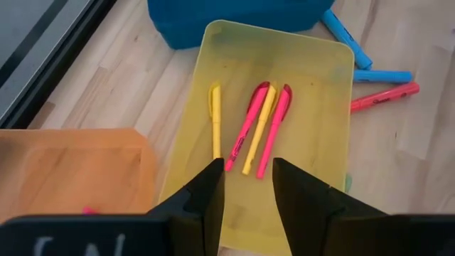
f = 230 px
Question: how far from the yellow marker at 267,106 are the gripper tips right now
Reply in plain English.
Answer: 21.9 centimeters from the fingertips.

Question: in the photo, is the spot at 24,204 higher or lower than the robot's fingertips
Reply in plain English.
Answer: In the photo, the spot at 24,204 appears lower than the robot's fingertips.

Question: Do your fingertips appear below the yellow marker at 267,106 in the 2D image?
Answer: Yes.

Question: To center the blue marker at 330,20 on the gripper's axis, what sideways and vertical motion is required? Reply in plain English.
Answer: The alignment correction needed for the blue marker at 330,20 in the gripper's frame is 14.8 centimeters to the right and 9.4 centimeters up.

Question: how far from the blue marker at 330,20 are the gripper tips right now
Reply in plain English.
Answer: 34.6 centimeters from the fingertips.

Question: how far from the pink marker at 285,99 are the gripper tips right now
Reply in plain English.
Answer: 22.9 centimeters from the fingertips.

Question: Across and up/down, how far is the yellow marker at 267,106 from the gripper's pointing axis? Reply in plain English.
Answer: You'd move 4.2 centimeters to the right and 2.2 centimeters down.

